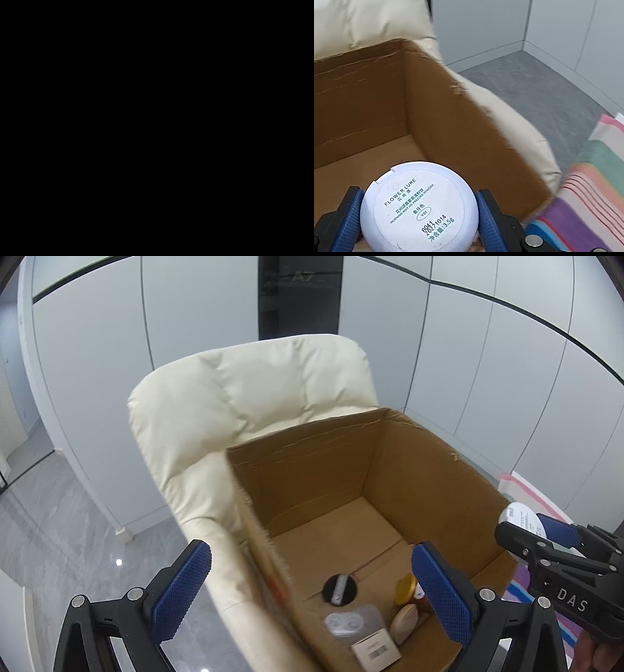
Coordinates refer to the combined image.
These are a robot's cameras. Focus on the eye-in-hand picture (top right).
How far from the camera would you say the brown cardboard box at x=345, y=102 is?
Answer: I'd estimate 13.6 inches.
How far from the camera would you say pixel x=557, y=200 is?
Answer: I'd estimate 14.5 inches.
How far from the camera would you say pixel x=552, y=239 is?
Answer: I'd estimate 12.8 inches.
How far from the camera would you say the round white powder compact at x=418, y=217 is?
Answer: I'd estimate 3.7 inches.
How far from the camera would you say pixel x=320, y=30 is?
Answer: I'd estimate 15.0 inches.
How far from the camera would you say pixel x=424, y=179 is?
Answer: I'd estimate 4.4 inches.
